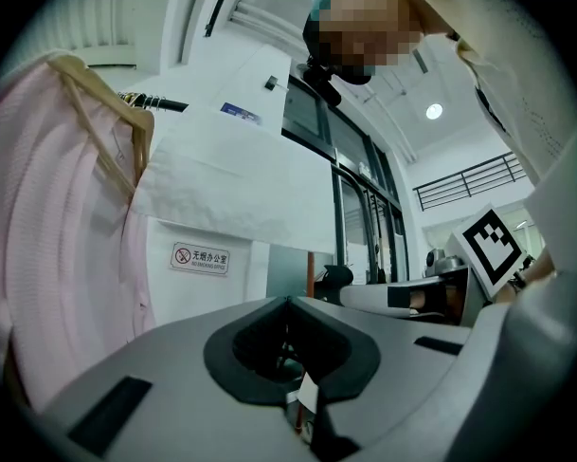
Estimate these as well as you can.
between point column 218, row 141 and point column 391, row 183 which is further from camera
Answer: Point column 391, row 183.
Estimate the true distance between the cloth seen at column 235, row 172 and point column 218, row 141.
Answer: 78mm.
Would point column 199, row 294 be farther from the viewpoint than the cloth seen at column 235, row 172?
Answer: Yes.
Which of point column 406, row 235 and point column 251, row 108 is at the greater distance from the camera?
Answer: Point column 406, row 235.
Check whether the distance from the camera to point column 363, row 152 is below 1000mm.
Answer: No.
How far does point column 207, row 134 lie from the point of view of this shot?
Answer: 229mm.
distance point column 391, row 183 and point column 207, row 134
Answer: 4458mm.
